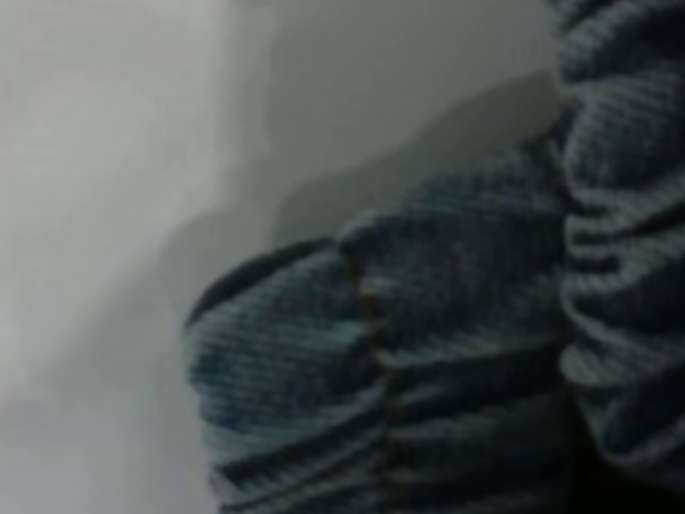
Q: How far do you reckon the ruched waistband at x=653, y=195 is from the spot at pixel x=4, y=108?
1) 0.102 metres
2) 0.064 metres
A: 2
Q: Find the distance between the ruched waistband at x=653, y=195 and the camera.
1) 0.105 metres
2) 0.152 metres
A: 1
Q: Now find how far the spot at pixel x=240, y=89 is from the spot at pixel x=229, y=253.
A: 0.018 metres
